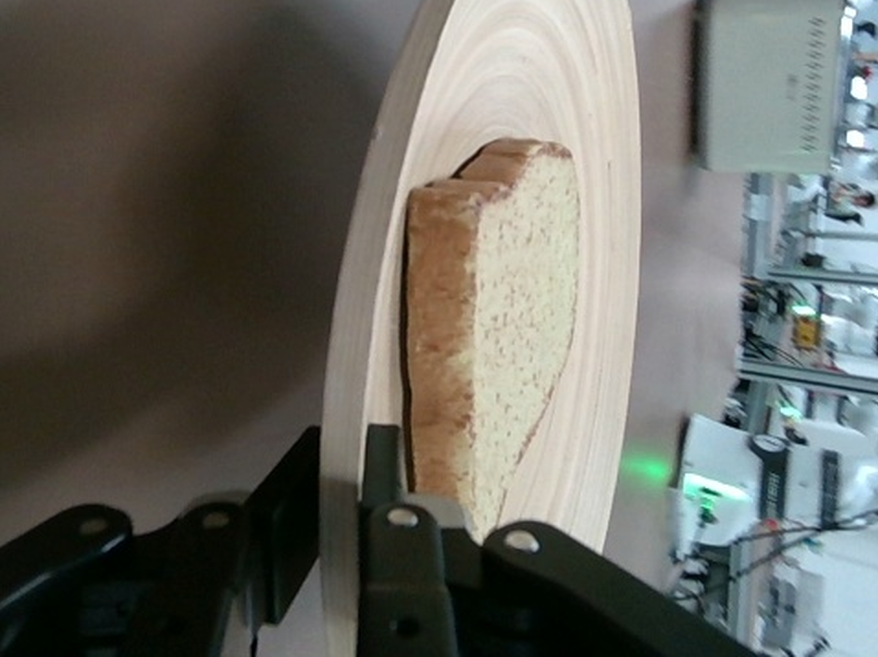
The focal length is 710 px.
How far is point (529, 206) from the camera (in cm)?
20.9
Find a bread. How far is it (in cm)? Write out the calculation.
Position in the image: (504, 309)
Edge pixels: (483, 531), (493, 142)
Size in the image = √((493 - 483)² + (531 - 142)²) = 389 px
True size ≈ 11.3 cm
Distance = focal length · true size / size in the image = 710 · 11.3 / 389 = 20.6 cm
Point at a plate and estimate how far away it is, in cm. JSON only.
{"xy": [531, 52], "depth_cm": 24.5}
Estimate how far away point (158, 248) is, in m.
0.228
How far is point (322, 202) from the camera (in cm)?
29.8
